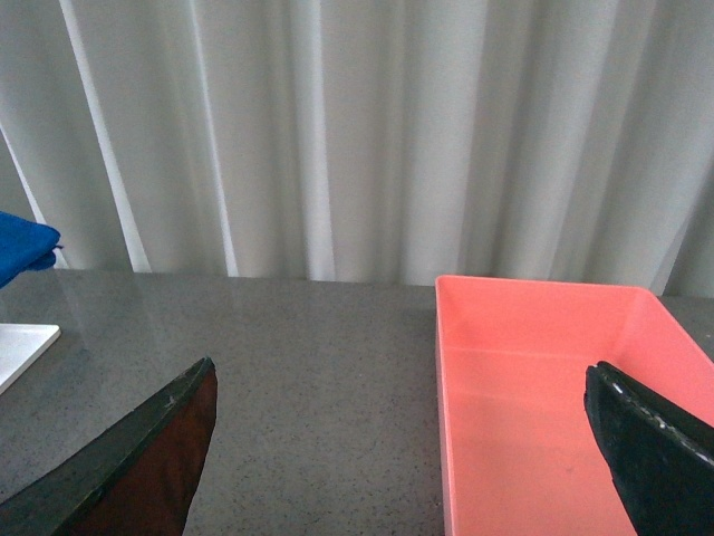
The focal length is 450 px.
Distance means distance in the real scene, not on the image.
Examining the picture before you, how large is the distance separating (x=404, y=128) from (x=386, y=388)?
358 millimetres

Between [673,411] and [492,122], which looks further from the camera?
[492,122]

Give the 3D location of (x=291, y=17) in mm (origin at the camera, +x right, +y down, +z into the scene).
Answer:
(-85, -333, 573)

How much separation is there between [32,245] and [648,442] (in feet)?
1.935

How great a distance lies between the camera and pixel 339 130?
1.996 ft

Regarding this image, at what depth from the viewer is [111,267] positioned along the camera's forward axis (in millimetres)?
795

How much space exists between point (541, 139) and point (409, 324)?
0.309m

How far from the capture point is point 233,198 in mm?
677

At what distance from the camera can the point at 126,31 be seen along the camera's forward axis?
586 millimetres

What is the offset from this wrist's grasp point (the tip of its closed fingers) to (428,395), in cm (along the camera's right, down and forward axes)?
(7.4, 11.8, 41.0)

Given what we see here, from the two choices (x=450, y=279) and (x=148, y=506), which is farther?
(x=450, y=279)

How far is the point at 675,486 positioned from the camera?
74 mm

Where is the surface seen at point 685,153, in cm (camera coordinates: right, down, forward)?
(42.4, -15.5, 56.8)

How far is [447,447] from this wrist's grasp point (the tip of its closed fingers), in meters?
0.245

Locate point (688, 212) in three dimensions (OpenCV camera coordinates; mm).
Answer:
(451, -83, 598)

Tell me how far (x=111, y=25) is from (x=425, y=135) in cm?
44.0

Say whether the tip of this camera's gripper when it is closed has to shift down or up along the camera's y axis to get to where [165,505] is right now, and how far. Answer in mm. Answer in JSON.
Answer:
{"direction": "down", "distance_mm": 20}

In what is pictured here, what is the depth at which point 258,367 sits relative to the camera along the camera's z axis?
551mm

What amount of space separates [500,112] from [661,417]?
59.2cm

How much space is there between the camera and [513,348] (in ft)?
1.869

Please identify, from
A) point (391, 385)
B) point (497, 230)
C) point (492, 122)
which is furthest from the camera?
point (497, 230)

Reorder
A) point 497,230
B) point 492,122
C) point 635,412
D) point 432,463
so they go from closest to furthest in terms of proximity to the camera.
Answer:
1. point 635,412
2. point 432,463
3. point 492,122
4. point 497,230

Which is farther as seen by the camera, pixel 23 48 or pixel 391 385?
pixel 23 48

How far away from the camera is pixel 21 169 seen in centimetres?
67.6

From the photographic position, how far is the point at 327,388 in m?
0.522

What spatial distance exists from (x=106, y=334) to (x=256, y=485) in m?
0.341

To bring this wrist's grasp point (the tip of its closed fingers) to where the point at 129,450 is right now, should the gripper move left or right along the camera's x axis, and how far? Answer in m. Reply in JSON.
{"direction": "left", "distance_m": 0.044}
